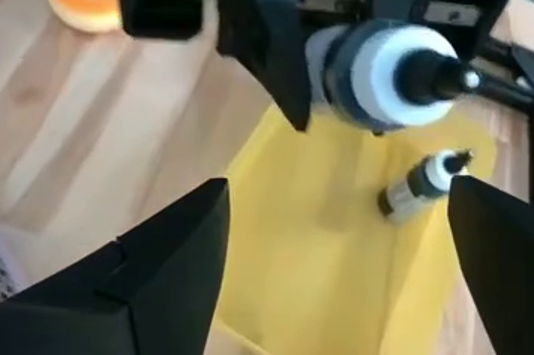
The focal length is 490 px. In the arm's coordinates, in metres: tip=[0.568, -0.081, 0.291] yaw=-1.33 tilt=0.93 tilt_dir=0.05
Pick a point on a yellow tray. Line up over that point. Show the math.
Yellow tray: at (339, 279)
Where the gripper would land: (214, 349)
Offset right in the image ≈ 0.098 m
Offset up in the image ≈ 0.057 m
Image right, in the arm's axes = (cos(yaw), sin(yaw)) = (cos(-1.33), sin(-1.33)) = (0.238, -0.971)
Image up, in the arm's axes = (-sin(yaw), cos(yaw)) = (0.971, 0.238)
Move = offset right · image right + offset up · image up = 0.098 · (0.238, -0.971) + 0.057 · (0.971, 0.238) = (0.079, -0.082) m
Target = tip + move = (0.568, -0.081) + (0.079, -0.082) = (0.647, -0.163) m
Distance to move = √(0.079² + (-0.082)²) = 0.114 m
Lined up to begin with (within 0.02 m)? 0.114 ≥ 0.02, so no
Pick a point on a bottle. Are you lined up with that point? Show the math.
Bottle: at (422, 186)
Where the gripper would land: (214, 349)
Offset right in the image ≈ 0.142 m
Offset up in the image ≈ 0.114 m
Image right, in the arm's axes = (cos(yaw), sin(yaw)) = (cos(-1.33), sin(-1.33)) = (0.238, -0.971)
Image up, in the arm's axes = (-sin(yaw), cos(yaw)) = (0.971, 0.238)
Move = offset right · image right + offset up · image up = 0.142 · (0.238, -0.971) + 0.114 · (0.971, 0.238) = (0.144, -0.111) m
Target = tip + move = (0.568, -0.081) + (0.144, -0.111) = (0.712, -0.192) m
Distance to move = √(0.144² + (-0.111)²) = 0.182 m
Lined up (within 0.02 m)? 0.182 ≥ 0.02, so no
